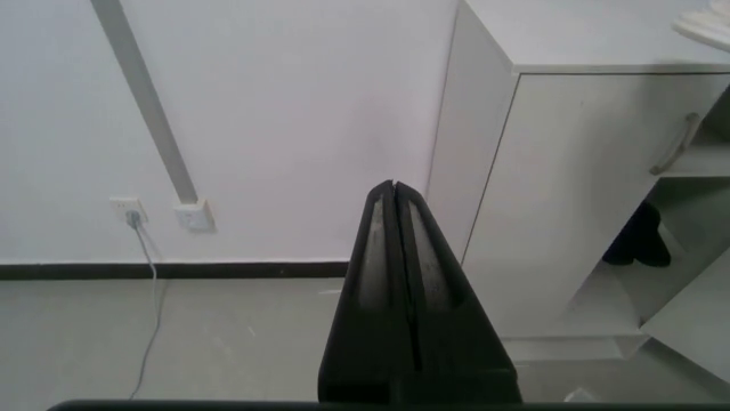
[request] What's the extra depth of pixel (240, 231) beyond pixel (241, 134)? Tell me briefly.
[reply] The gap is 0.232 m.
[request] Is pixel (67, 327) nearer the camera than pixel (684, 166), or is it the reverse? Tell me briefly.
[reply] Pixel (684, 166) is the nearer one.
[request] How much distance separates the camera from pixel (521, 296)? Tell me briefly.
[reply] It's roughly 0.816 m from the lens.
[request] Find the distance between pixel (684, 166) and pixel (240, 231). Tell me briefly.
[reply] Somewhere around 1.047 m.
